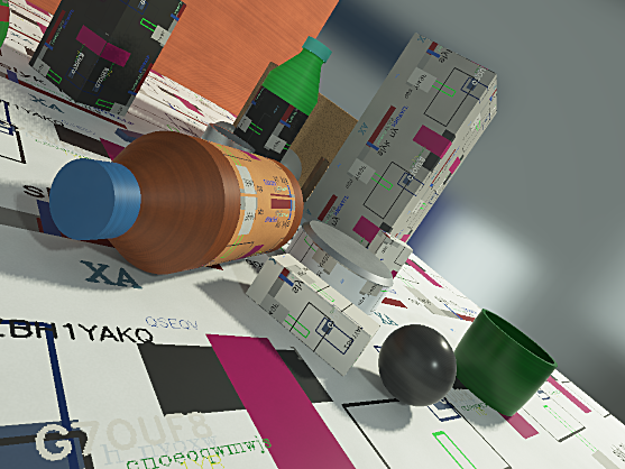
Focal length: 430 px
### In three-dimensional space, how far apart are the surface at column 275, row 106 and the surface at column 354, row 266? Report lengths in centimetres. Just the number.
21.1

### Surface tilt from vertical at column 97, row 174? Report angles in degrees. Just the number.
0

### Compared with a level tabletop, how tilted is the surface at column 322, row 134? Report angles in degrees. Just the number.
90

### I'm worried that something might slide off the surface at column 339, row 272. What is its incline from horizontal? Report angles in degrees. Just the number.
89

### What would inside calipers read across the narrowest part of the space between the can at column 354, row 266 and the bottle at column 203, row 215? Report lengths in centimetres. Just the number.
2.4

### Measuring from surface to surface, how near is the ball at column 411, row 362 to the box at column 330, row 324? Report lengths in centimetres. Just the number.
0.6

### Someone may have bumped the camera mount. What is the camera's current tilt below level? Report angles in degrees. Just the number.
13

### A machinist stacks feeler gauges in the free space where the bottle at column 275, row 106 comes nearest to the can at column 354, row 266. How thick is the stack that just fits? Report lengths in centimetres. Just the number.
12.0

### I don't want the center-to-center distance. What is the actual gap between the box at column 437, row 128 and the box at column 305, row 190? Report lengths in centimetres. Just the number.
1.2

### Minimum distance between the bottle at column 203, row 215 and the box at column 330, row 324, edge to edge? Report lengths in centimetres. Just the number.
0.9

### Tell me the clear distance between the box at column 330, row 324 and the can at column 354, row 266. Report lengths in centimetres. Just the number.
4.1

